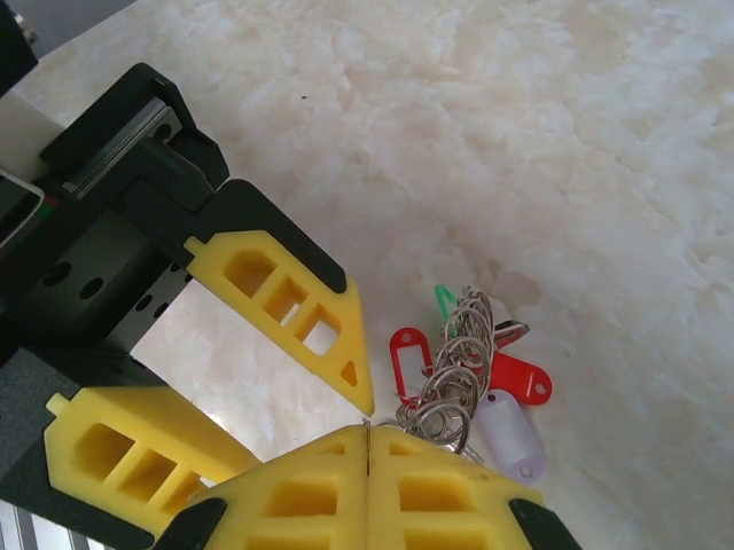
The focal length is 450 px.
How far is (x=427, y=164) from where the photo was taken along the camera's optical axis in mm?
323

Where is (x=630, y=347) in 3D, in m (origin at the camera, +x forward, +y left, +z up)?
(0.244, -0.143, -0.037)

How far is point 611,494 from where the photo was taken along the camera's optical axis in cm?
21.8

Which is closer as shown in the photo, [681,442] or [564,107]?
[681,442]

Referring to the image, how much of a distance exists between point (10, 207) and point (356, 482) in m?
0.099

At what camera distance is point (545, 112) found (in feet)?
1.052

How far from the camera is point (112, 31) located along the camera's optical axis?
484 millimetres

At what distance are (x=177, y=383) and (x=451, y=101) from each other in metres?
0.281

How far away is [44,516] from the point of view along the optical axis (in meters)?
0.095

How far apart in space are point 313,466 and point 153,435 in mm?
50

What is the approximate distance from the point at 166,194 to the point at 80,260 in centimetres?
2.6

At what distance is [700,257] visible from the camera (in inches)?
10.08

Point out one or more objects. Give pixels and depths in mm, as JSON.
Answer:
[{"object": "green tag", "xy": [443, 300], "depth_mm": 276}, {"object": "pale lilac tag", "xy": [509, 441], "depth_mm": 232}]

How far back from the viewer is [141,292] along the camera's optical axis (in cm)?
13.8

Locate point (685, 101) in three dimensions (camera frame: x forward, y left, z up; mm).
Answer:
(301, -214, 120)

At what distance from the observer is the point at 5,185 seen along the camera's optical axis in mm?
102

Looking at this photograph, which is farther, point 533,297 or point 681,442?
point 533,297

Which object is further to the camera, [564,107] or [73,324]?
[564,107]
